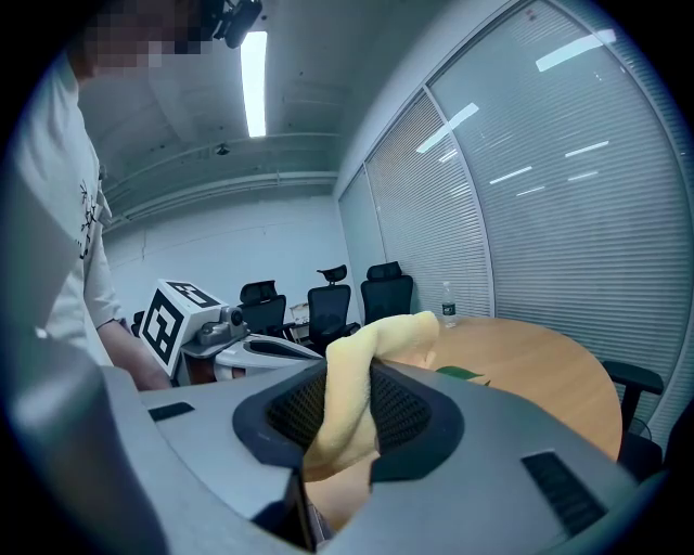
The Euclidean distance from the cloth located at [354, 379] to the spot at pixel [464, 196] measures 121cm.
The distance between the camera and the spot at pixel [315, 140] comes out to 236cm.
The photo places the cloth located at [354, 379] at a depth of 9cm.
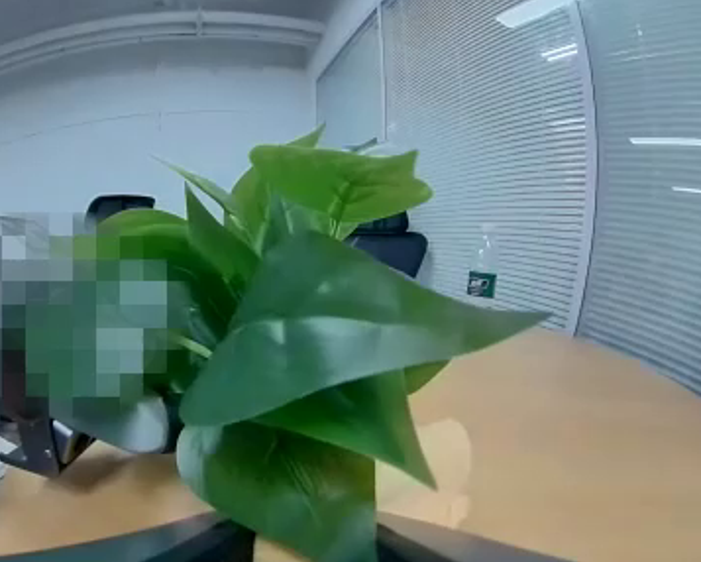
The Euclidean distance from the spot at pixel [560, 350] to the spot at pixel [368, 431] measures 64cm.
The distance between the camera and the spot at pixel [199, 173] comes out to 245cm.
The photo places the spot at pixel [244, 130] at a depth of 256cm.
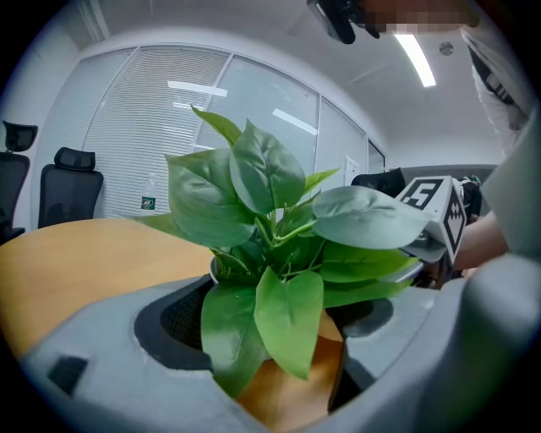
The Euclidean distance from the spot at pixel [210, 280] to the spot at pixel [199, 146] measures 104cm.
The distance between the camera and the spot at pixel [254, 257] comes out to 10cm.
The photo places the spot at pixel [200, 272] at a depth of 23cm.
